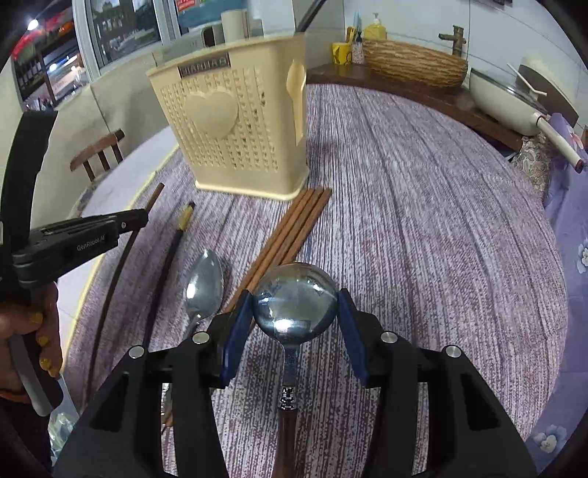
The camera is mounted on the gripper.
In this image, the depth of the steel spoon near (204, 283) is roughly 15.3cm.
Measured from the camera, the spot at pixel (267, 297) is 10.9cm away.
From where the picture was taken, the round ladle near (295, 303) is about 10.6cm away.
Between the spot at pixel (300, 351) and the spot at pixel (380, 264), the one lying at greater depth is the spot at pixel (380, 264).
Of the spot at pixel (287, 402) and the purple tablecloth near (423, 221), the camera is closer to the spot at pixel (287, 402).
